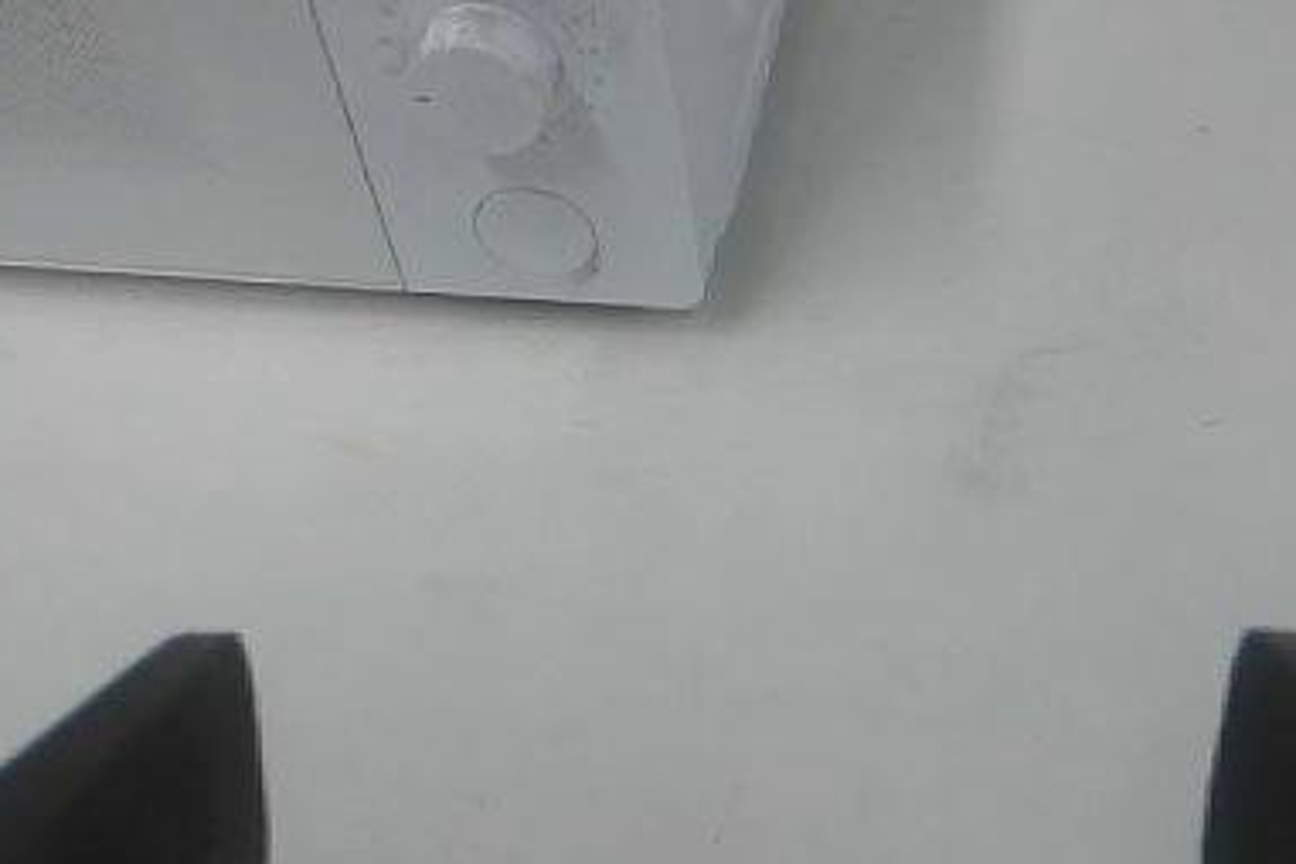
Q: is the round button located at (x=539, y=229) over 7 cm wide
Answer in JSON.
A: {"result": false}
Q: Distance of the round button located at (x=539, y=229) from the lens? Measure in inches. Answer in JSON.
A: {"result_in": 19.1}
